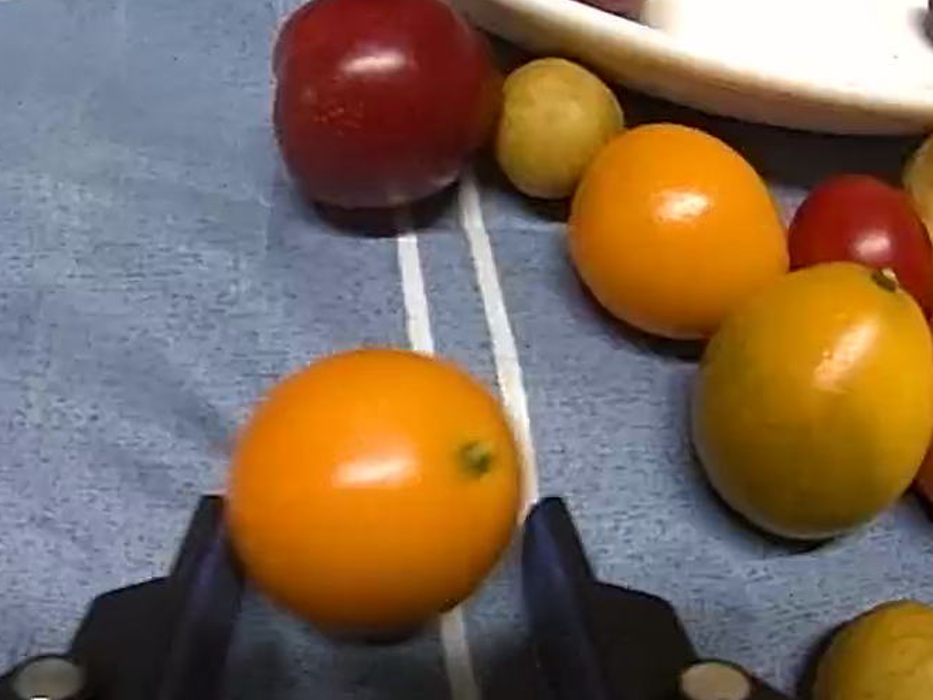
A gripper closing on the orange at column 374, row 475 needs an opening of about 3.5 centimetres.
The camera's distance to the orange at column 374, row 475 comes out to 9.7 centimetres.
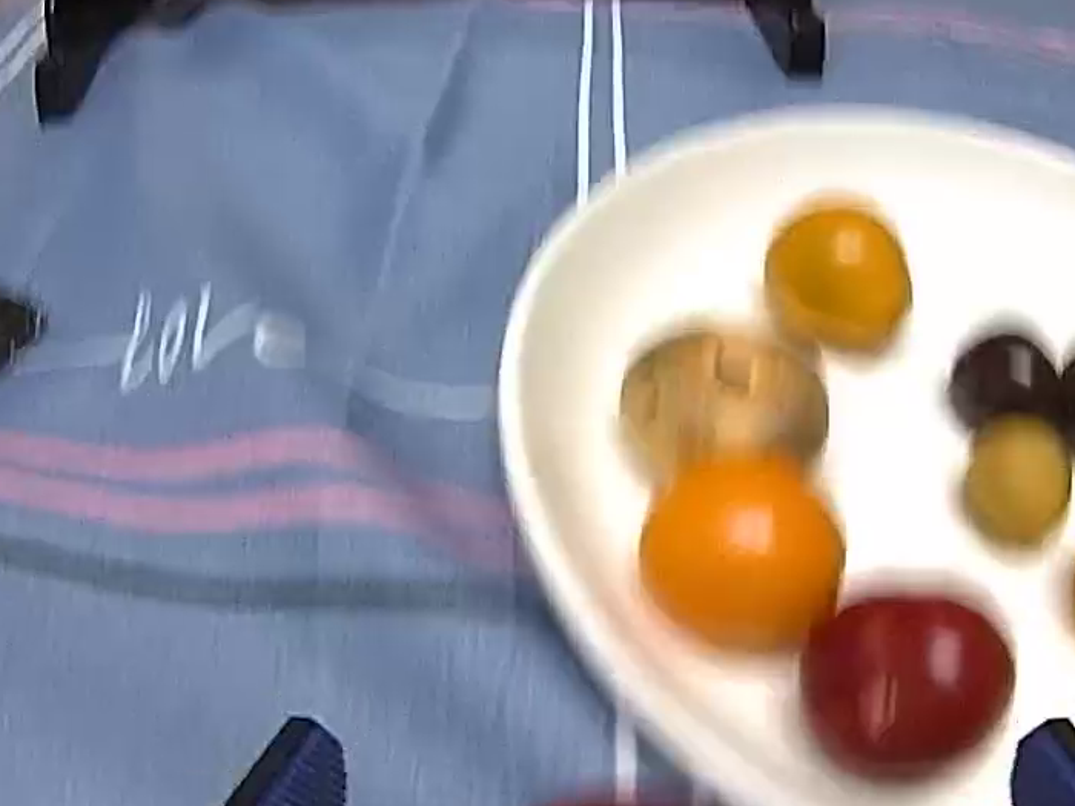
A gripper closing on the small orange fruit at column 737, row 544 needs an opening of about 3.7 centimetres.
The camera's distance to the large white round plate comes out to 28.8 centimetres.
